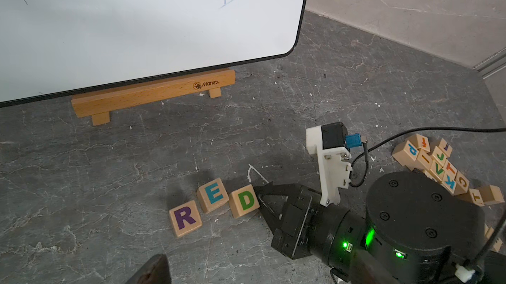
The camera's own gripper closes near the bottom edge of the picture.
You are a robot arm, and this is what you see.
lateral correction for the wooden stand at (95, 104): 18 centimeters left
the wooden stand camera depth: 26 centimeters
